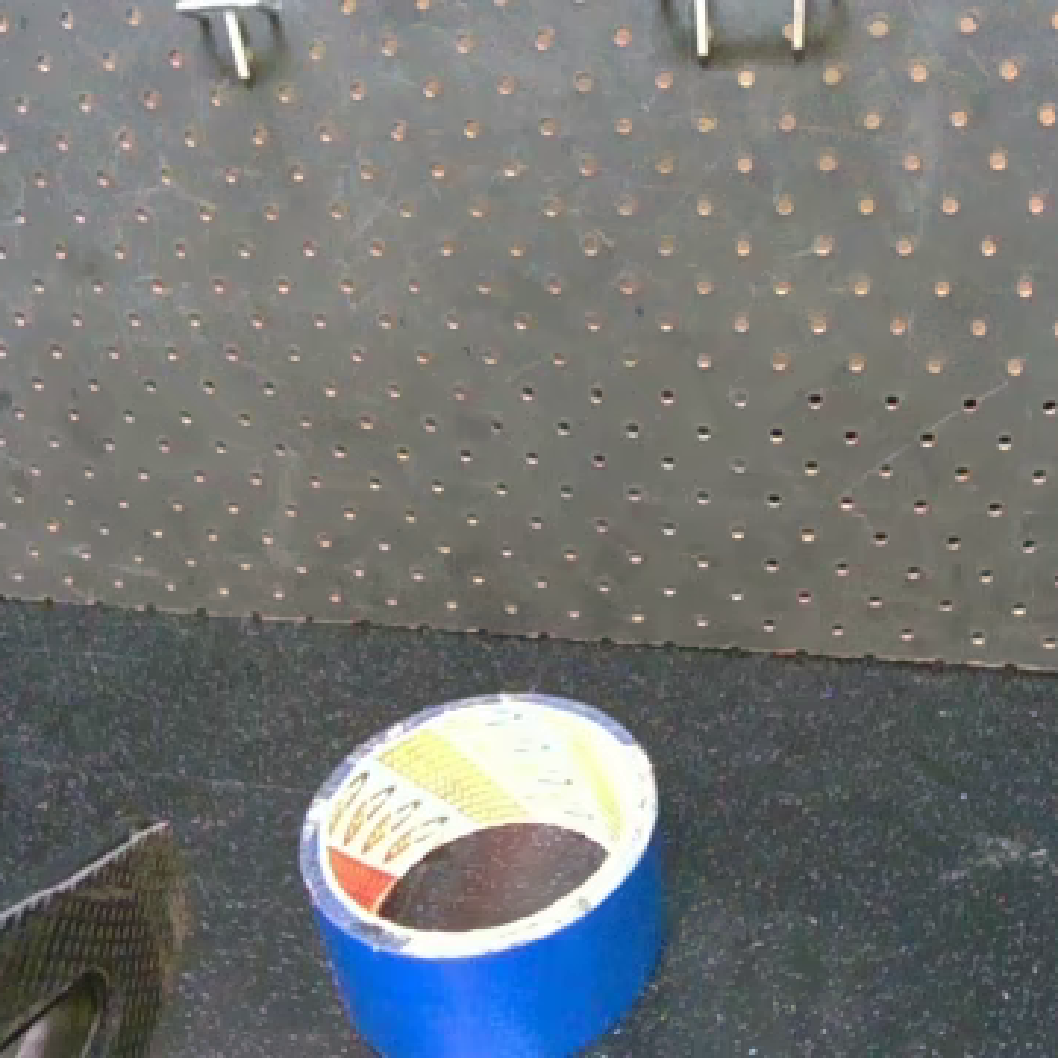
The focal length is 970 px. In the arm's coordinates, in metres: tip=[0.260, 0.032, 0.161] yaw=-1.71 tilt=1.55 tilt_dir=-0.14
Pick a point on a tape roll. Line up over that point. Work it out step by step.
Tape roll: at (486, 865)
Spot straight below the gripper: below the image
Offset right in the image ≈ -0.052 m
Offset up in the image ≈ 0.134 m
Image right, in the arm's axes = (cos(yaw), sin(yaw)) = (cos(-1.71), sin(-1.71)) = (-0.139, -0.990)
Image up, in the arm's axes = (-sin(yaw), cos(yaw)) = (0.990, -0.139)
Move = offset right * image right + offset up * image up = -0.052 * (-0.139, -0.990) + 0.134 * (0.990, -0.139) = (0.140, 0.033) m
Goal = tip + move = (0.260, 0.032) + (0.140, 0.033) = (0.400, 0.065) m
Distance to move = sqrt(0.140^2 + 0.033^2) = 0.144 m
Lined up already (within 0.02 m)? 0.144 >= 0.02, so no
